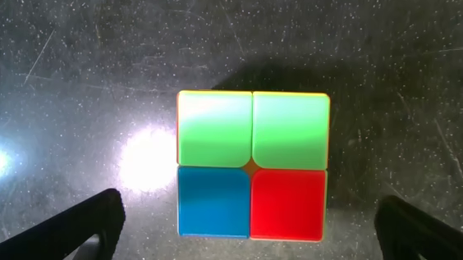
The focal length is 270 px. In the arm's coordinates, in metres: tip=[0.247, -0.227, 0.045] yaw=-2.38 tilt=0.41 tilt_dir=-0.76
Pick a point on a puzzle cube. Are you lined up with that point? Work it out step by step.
Puzzle cube: at (253, 164)
Going straight down, the gripper lands at: (250, 197)
Error right in the image ≈ 0.000 m
Error up in the image ≈ 0.015 m
Image right, in the arm's axes = (cos(yaw), sin(yaw)) = (cos(-2.38), sin(-2.38)) = (-0.724, -0.690)
Image up, in the arm's axes = (-sin(yaw), cos(yaw)) = (0.690, -0.724)
Move = error right × image right + error up × image up = 0.000 × (-0.724, -0.690) + 0.015 × (0.690, -0.724) = (0.010, -0.011) m
New position = tip + move = (0.247, -0.227) + (0.010, -0.011) = (0.257, -0.238) m
Length of the move = √(0.010² + (-0.011)²) = 0.015 m
Lined up (within 0.02 m)? 0.015 < 0.02, so yes
